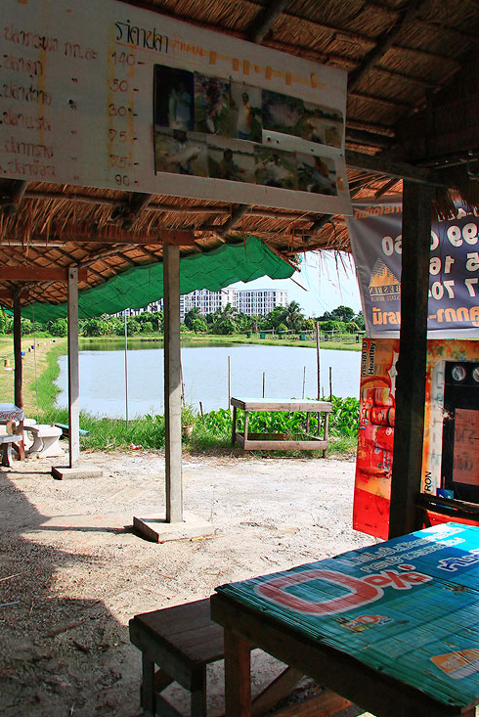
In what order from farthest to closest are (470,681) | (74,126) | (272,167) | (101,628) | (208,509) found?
(208,509)
(101,628)
(272,167)
(74,126)
(470,681)

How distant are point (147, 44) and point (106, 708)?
9.10 feet

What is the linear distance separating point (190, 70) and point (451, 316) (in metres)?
1.87

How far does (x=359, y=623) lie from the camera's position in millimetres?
1700

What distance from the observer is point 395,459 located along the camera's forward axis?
3156mm

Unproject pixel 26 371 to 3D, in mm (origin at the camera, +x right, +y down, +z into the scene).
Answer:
(-10542, 622, 29739)

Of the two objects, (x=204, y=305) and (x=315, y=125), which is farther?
(x=204, y=305)

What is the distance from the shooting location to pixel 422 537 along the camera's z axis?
251cm

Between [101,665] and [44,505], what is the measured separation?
342cm

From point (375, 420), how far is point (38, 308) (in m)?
8.48

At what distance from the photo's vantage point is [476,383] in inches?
125

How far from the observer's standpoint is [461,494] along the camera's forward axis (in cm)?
326

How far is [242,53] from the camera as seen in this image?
2423mm

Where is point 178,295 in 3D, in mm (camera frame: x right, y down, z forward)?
(-535, -548, 5253)

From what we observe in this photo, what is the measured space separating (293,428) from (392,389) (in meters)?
6.87

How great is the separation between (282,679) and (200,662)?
297 millimetres

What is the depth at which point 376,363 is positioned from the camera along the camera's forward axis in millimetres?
3730

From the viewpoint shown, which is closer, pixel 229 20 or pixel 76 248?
pixel 229 20

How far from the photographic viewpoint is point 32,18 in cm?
196

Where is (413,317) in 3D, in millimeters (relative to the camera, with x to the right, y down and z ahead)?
(885, -210, 3074)

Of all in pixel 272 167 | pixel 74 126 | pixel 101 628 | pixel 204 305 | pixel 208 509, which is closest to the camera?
pixel 74 126

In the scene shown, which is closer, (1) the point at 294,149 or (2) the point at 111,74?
(2) the point at 111,74

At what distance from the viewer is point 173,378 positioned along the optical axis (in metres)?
5.18
